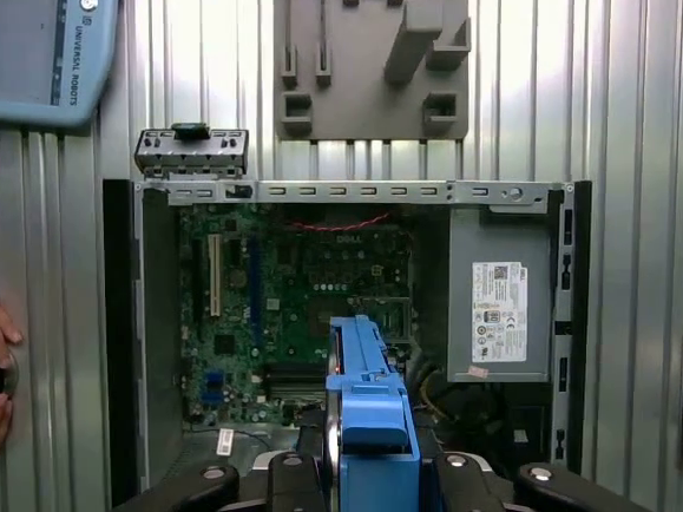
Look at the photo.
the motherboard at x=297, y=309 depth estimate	50.0 cm
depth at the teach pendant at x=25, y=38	46.8 cm
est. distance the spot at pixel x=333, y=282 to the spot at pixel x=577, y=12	39.7 cm
